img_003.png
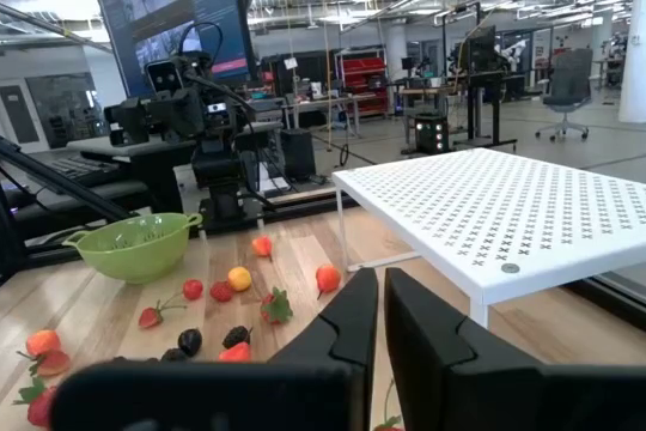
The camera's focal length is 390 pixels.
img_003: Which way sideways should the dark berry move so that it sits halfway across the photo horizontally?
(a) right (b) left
a
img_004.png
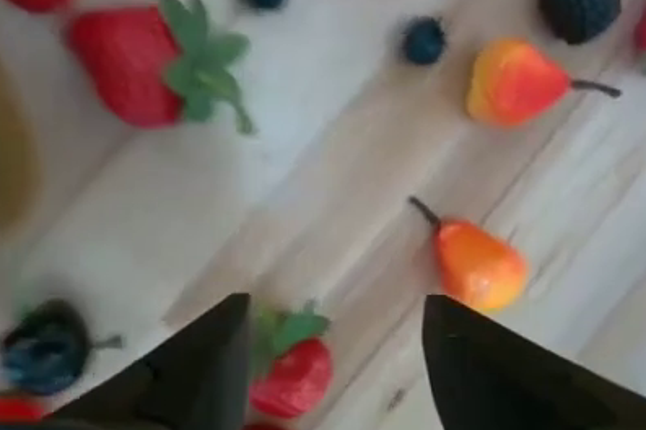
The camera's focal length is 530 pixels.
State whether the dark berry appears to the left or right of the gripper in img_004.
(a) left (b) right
b
